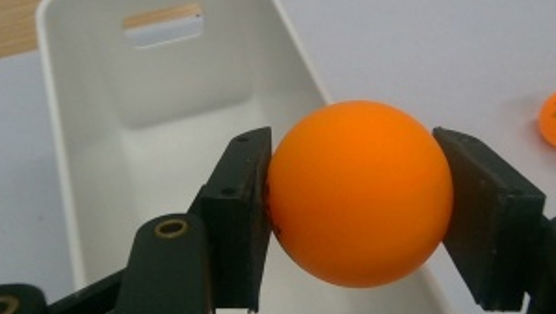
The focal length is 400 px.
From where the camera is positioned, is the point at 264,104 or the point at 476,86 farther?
the point at 476,86

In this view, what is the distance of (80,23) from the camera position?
0.645 feet

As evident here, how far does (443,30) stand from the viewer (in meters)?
0.31

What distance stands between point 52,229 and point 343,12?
25.4 cm

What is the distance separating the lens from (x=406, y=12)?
322mm

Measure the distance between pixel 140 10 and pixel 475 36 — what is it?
24.8 centimetres

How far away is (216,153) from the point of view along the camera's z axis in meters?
0.25

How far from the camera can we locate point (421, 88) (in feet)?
0.92

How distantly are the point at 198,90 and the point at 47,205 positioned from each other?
0.353 ft

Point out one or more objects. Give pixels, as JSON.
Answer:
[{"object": "orange ball", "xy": [359, 192]}]

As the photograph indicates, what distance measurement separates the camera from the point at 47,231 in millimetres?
230

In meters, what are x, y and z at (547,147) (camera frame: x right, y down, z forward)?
(0.179, -0.006, 0.253)

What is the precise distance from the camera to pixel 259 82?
254mm

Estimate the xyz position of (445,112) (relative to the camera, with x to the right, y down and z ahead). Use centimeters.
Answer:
(11.5, -3.1, 26.9)

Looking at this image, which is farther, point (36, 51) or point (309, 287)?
point (36, 51)

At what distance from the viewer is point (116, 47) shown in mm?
216

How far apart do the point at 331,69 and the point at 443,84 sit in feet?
0.27

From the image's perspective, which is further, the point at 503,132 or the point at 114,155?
the point at 503,132
